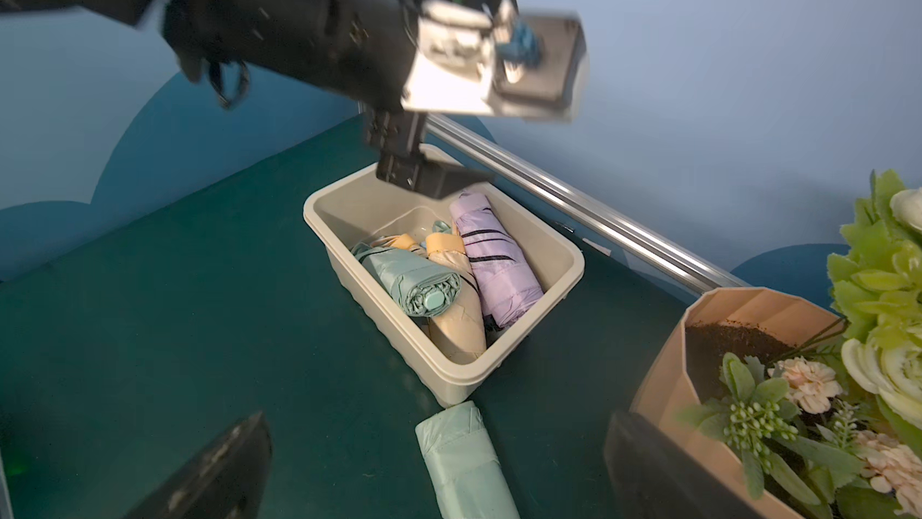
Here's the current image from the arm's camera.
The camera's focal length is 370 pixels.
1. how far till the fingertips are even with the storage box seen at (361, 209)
0.415 metres
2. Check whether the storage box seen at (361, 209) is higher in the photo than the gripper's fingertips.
yes
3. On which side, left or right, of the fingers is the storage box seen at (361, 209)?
left
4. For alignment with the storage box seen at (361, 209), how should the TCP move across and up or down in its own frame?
left: 0.103 metres, then down: 0.112 metres
